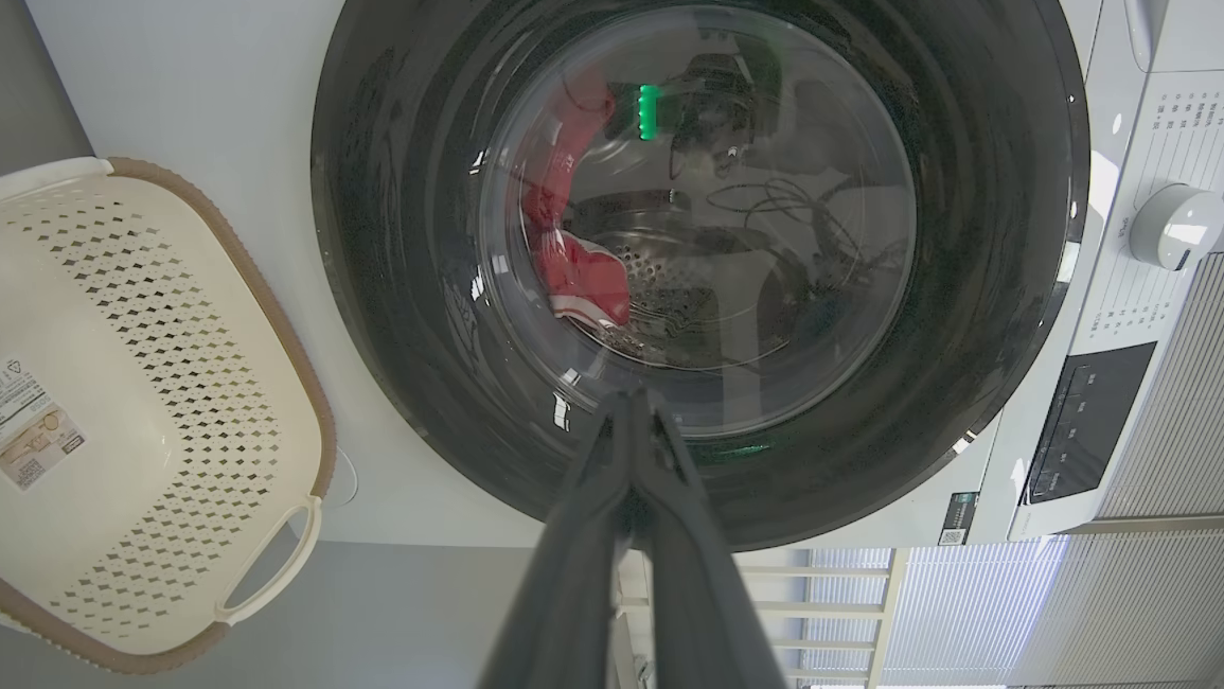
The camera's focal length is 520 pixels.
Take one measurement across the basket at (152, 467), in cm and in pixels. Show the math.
True size ≈ 29.3 cm
Edges: (152, 165), (152, 671)
Apparent size = 671 - 165 = 506 px
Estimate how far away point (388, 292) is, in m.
0.33
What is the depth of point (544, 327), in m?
0.39
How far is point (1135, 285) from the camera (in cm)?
32.1
